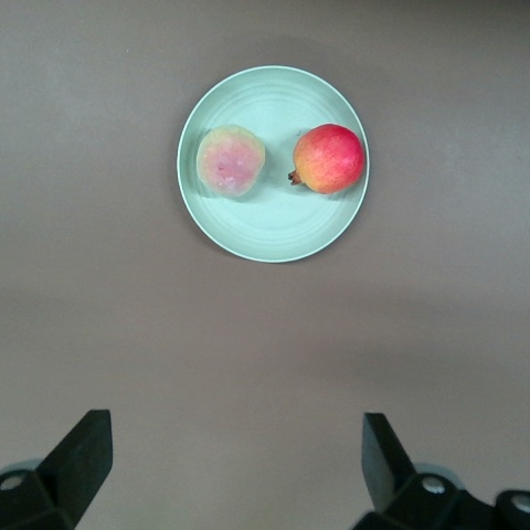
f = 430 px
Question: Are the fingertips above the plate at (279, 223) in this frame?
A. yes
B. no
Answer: B. no

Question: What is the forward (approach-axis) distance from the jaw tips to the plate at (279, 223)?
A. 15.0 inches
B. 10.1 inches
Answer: A. 15.0 inches

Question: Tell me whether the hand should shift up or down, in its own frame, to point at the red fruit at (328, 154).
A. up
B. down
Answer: A. up

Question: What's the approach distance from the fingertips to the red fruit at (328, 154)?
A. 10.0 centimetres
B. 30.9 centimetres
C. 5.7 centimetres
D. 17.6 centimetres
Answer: B. 30.9 centimetres

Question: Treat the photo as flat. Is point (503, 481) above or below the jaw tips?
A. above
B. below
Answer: B. below

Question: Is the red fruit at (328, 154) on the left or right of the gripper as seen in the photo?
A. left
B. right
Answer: B. right

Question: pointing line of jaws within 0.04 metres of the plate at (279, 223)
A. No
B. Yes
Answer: A. No

